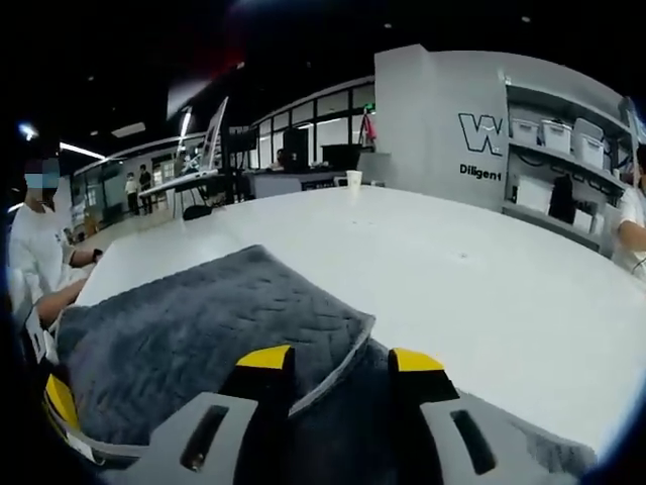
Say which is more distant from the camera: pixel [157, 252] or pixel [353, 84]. pixel [353, 84]
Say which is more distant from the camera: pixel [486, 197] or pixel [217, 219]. pixel [486, 197]
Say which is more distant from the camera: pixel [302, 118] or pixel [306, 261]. pixel [302, 118]
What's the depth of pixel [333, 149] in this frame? 305 centimeters
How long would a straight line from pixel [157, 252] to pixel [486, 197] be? 267 centimeters
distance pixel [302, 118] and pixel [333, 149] 194 centimeters
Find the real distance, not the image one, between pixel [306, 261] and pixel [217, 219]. 37 centimeters
